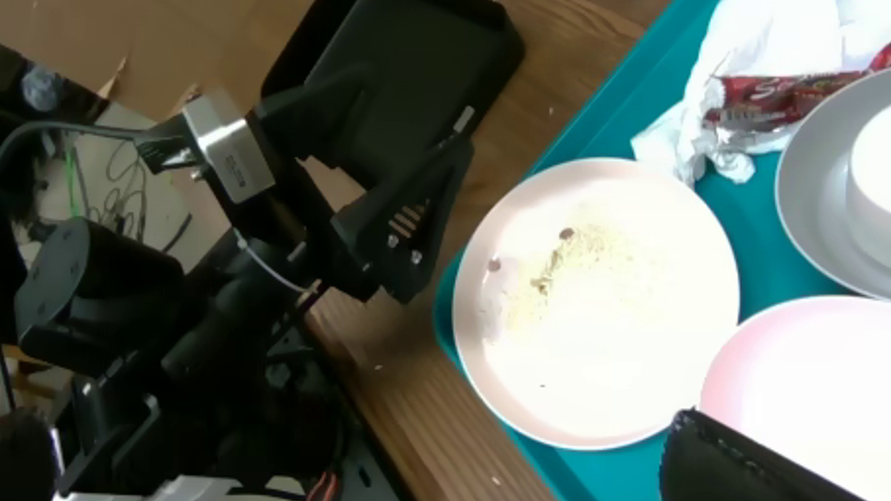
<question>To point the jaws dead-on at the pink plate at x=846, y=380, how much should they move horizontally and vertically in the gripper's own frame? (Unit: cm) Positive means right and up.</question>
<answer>24.2, -13.5</answer>
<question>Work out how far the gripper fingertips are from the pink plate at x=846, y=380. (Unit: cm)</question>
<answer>33.0</answer>
